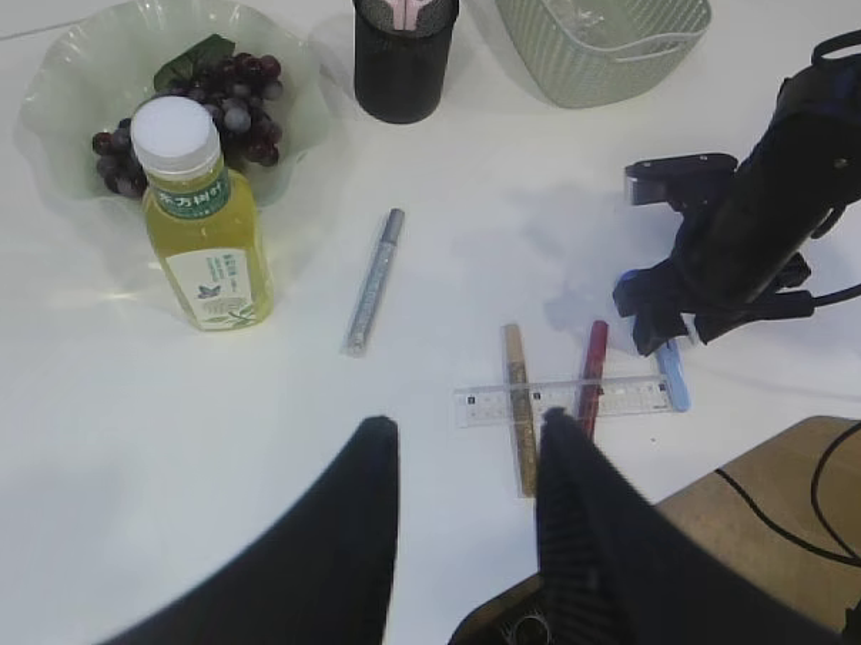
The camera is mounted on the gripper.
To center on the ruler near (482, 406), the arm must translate right.
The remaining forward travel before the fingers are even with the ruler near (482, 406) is 14 in.
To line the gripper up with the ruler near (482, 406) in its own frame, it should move 1 in to the right and 8 in down.
